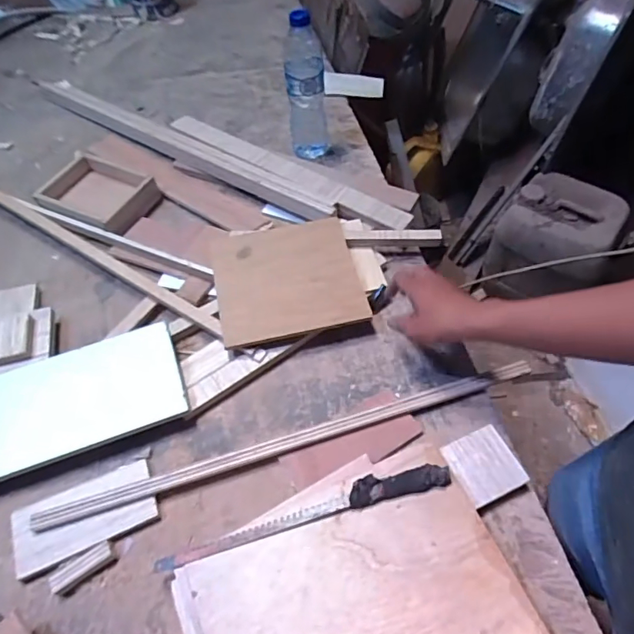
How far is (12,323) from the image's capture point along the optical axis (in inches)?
27.18

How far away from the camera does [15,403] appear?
64.3cm

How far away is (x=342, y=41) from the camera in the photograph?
1.360m

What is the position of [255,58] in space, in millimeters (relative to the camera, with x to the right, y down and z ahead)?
(-151, -640, 1197)

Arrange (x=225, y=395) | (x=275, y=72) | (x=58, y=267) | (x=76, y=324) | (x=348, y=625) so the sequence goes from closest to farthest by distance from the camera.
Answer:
(x=348, y=625)
(x=225, y=395)
(x=76, y=324)
(x=58, y=267)
(x=275, y=72)

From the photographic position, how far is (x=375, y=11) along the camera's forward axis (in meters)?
1.390

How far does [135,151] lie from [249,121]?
0.249 meters

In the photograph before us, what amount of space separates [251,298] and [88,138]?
0.596 metres

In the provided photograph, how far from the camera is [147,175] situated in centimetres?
87.7

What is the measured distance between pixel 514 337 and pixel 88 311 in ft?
1.991

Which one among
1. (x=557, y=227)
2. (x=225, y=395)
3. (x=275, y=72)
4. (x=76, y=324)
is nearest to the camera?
(x=225, y=395)

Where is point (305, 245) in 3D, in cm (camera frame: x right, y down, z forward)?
(-1.8, -10.6, 72.0)

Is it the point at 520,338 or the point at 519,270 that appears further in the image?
the point at 519,270

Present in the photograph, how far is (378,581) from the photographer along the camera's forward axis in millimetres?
488

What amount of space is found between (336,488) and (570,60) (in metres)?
1.277

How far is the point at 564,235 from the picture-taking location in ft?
4.167

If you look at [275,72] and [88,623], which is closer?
[88,623]

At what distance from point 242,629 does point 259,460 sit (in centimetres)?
17.2

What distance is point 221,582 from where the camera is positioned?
0.494 m

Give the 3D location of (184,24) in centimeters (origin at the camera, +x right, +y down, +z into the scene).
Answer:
(-35.6, -78.5, 130.0)

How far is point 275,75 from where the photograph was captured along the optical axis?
111.4cm

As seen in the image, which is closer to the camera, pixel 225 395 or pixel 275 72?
pixel 225 395

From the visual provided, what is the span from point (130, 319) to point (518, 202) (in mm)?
1127
